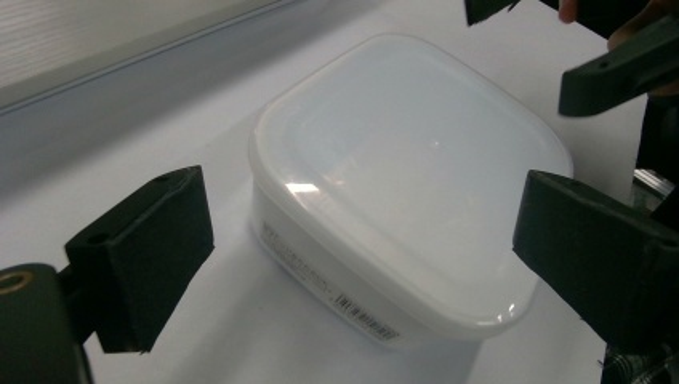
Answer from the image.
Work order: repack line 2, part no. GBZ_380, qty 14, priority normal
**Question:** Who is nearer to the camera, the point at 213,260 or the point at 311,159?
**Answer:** The point at 311,159

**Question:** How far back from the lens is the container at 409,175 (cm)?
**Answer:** 12.9 cm

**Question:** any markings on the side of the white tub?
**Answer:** Yes, there's a barcode with some small print next to it.

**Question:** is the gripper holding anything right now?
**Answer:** no, jaws are open and empty

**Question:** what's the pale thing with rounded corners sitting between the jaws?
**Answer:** It's a plastic storage container with a lid on.

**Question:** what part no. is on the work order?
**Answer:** GBZ_380

